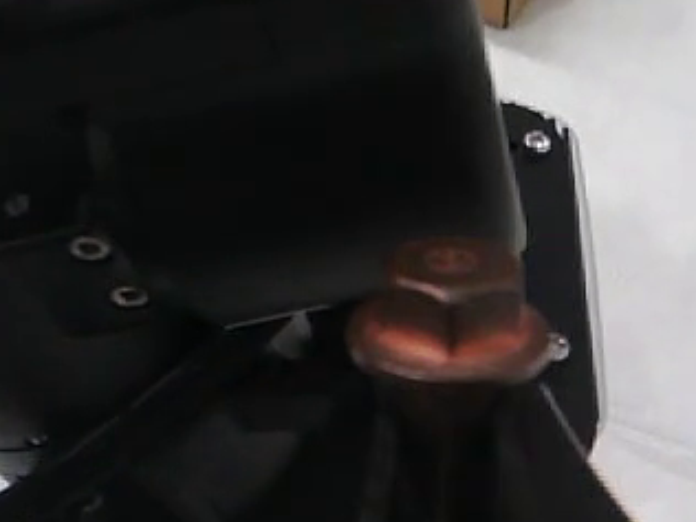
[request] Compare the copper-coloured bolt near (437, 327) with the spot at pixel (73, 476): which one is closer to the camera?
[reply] That would be the copper-coloured bolt near (437, 327).
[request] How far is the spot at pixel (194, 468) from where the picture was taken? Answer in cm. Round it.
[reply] It's roughly 16 cm from the lens.
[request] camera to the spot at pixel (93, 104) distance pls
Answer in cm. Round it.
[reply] Close to 11 cm.
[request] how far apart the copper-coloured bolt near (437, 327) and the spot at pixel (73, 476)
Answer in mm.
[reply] About 71 mm.
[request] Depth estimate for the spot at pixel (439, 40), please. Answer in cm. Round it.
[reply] The depth is 10 cm.
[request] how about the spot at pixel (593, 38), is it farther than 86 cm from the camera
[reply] no
